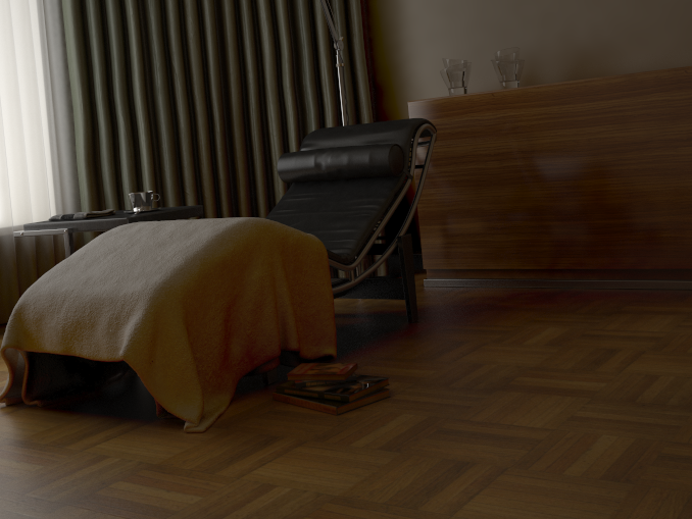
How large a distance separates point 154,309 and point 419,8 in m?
2.79

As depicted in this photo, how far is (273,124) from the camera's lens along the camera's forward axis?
4621 millimetres

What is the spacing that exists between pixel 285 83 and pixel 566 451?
9.80ft

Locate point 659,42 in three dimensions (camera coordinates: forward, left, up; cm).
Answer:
(402, -142, 98)

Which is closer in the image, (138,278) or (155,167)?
(138,278)

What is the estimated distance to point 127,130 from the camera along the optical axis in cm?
441

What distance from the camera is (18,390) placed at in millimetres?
2894

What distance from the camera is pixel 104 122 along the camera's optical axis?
14.4 ft

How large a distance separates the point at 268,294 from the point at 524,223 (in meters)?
1.66

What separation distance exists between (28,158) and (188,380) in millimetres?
2257

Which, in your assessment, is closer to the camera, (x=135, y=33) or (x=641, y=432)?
(x=641, y=432)

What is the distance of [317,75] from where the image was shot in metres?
4.67

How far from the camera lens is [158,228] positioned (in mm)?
2893

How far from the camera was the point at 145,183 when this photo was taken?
14.6ft

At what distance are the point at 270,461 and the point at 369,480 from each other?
0.28m

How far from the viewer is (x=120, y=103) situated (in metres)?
4.39

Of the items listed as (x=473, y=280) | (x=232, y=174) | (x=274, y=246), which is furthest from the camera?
(x=232, y=174)

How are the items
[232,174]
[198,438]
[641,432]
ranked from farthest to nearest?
[232,174]
[198,438]
[641,432]

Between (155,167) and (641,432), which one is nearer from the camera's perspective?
(641,432)

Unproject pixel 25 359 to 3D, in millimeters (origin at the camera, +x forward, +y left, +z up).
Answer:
(2757, 970, -299)

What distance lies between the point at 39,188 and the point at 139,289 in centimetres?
207

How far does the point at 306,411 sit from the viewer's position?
2506 mm

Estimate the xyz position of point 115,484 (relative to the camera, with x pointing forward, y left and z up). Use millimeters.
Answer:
(2073, 513, -498)
